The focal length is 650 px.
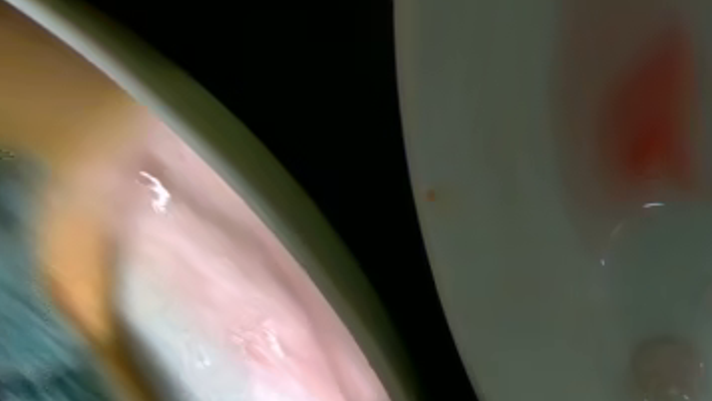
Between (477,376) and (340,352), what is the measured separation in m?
0.02

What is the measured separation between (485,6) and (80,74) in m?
0.05

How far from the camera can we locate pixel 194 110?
3.23 inches

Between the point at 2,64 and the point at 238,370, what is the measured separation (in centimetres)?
5.2

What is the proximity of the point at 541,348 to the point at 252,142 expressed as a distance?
0.141 feet

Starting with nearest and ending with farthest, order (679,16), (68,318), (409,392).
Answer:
(679,16) < (409,392) < (68,318)

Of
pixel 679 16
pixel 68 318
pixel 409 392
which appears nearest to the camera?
pixel 679 16

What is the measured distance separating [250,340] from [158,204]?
2.2cm

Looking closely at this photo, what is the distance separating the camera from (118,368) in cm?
10.5

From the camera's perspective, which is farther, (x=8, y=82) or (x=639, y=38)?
(x=8, y=82)

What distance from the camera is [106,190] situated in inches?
3.67

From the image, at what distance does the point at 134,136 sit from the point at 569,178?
5.5cm

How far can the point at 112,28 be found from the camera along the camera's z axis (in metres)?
0.08

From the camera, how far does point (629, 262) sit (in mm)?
68

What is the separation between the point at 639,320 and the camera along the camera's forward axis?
0.07 meters

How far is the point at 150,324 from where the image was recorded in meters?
0.10

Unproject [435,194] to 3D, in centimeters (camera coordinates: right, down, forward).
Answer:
(0.9, -0.1, 7.2)

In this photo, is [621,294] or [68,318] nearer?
[621,294]

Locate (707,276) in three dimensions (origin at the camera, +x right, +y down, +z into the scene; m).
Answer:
(0.038, 0.008, 0.066)

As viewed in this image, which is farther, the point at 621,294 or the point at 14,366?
the point at 14,366

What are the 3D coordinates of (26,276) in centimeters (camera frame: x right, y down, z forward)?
(-4.9, 1.2, 10.4)

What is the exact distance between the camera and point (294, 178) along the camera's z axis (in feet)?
0.27

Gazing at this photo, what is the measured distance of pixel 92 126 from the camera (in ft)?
0.29
